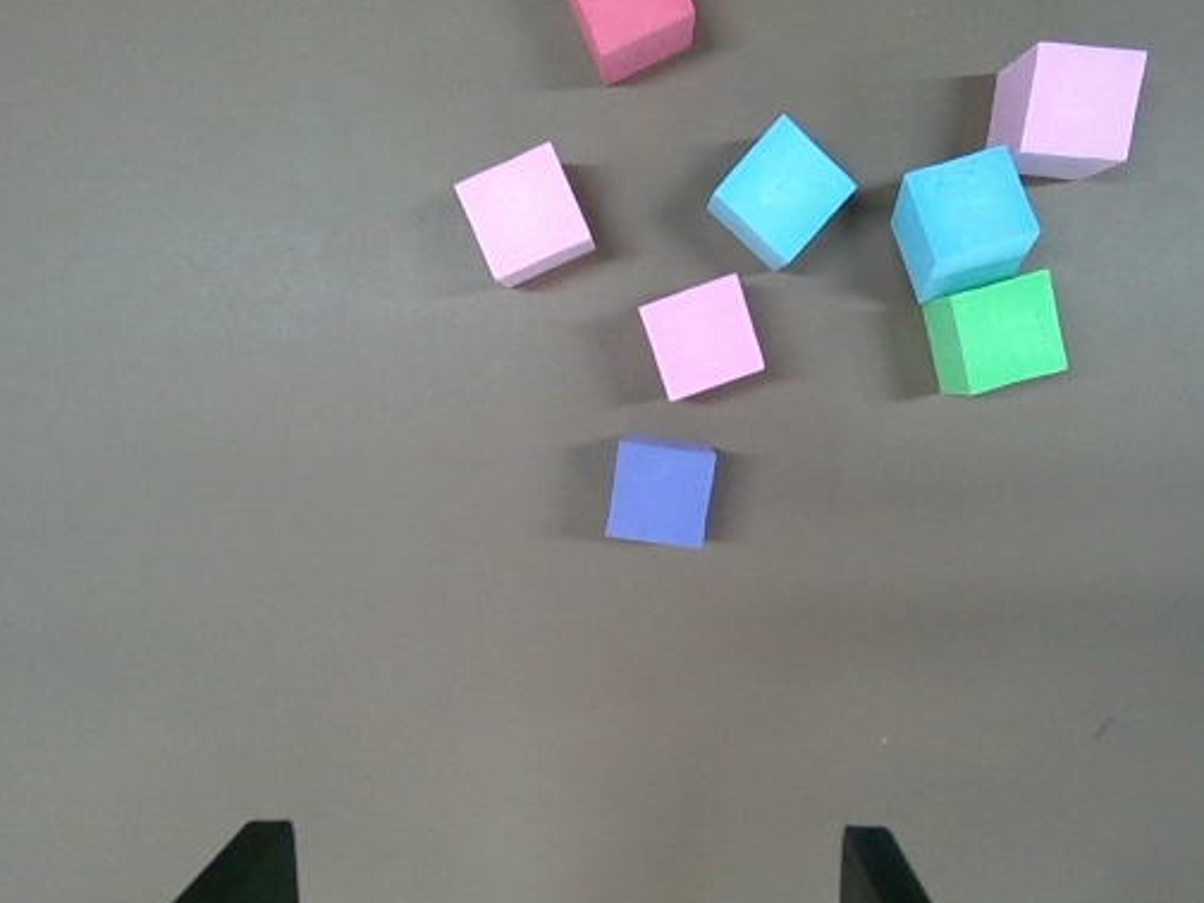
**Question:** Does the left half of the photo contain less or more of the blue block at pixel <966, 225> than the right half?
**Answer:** Less.

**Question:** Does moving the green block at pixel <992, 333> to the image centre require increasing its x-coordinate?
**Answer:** No.

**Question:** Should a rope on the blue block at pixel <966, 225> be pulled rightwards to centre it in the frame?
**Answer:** No.

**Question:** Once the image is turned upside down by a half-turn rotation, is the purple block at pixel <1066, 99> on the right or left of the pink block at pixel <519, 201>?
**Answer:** Left.

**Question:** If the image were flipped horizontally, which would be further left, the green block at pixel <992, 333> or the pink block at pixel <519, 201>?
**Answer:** The green block.

